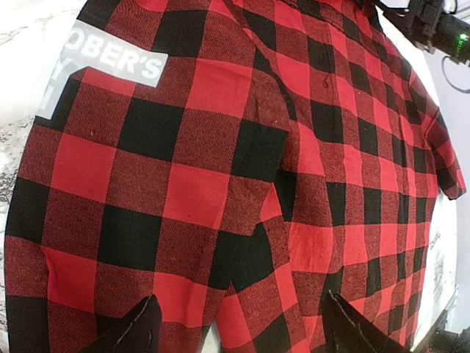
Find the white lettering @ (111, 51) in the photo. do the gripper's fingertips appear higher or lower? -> In the photo, the gripper's fingertips appear lower than the white lettering @ (111, 51).
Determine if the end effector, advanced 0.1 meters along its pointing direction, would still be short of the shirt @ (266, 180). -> No.
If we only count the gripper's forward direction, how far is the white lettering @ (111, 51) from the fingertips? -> The approach depth from the fingertips to the white lettering @ (111, 51) is about 10.9 centimeters.
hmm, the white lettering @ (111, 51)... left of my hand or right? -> The white lettering @ (111, 51) is positioned to the gripper's left.
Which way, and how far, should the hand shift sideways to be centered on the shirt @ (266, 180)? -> The side-to-side move that centers the gripper on the shirt @ (266, 180) is 1.6 centimeters right.
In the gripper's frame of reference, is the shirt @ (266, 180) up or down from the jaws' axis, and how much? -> The up/down move of the end effector in its own frame that lines it up with the shirt @ (266, 180) is 2.1 centimeters up.
